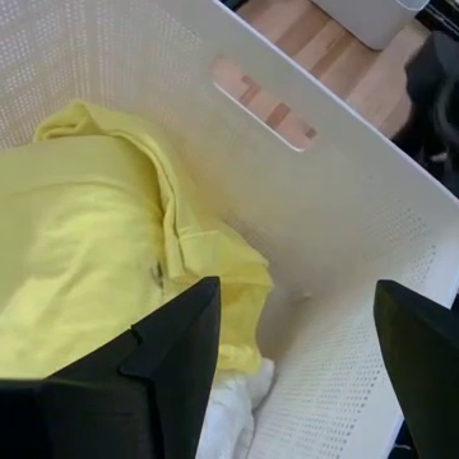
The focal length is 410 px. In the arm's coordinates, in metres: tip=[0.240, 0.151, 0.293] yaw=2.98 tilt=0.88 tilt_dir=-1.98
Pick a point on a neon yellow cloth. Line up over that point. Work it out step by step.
Neon yellow cloth: at (82, 242)
Going straight down, the gripper lands at: (213, 379)
Error right in the image ≈ -0.079 m
Error up in the image ≈ 0.069 m
Image right, in the arm's axes = (cos(yaw), sin(yaw)) = (cos(2.98), sin(2.98)) = (-0.987, 0.161)
Image up, in the arm's axes = (-sin(yaw), cos(yaw)) = (-0.161, -0.987)
Move = error right · image right + error up · image up = -0.079 · (-0.987, 0.161) + 0.069 · (-0.161, -0.987) = (0.067, -0.081) m
Goal = tip + move = (0.240, 0.151) + (0.067, -0.081) = (0.307, 0.070) m
Distance to move = √(0.067² + (-0.081)²) = 0.105 m
Lined up already (within 0.02 m)? 0.105 ≥ 0.02, so no
